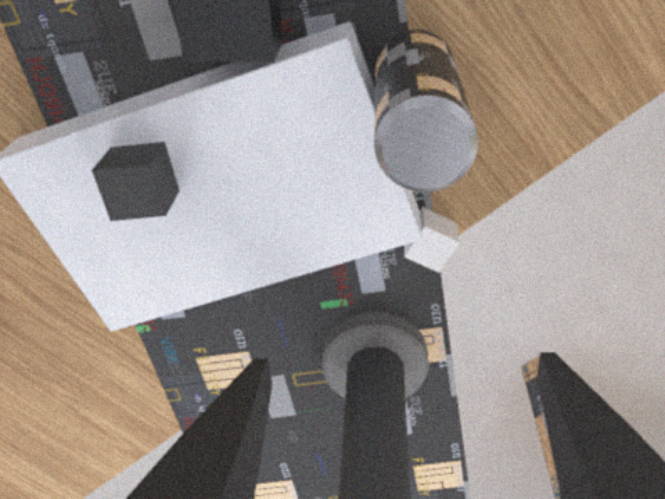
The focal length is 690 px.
aim check on the point at (x=333, y=129), tolerance 4cm
(A) Yes
(B) No
(B)
Is the block at (x=434, y=241) leftward or rightward of the gripper?
(A) left
(B) right
(B)
How far to go forward till I'm level with the cube at (x=136, y=180)?
(A) 25.5cm
(B) 36.2cm
(A)
How far left or right should I steer the arm to line up with the box at (x=237, y=178)?
(A) 10.6cm left
(B) 10.6cm right
(A)
Of the point at (x=51, y=58) and the can at (x=421, y=114), which is nearer to your fingertips?
(A) the point at (x=51, y=58)
(B) the can at (x=421, y=114)
(B)
What's the depth to the box at (x=237, y=178)?
(A) 45.5cm
(B) 24.6cm
(A)
Quick sanity check: is the point at (x=309, y=257) closer than 20cm to the end effector tips?
(A) No
(B) Yes
(A)
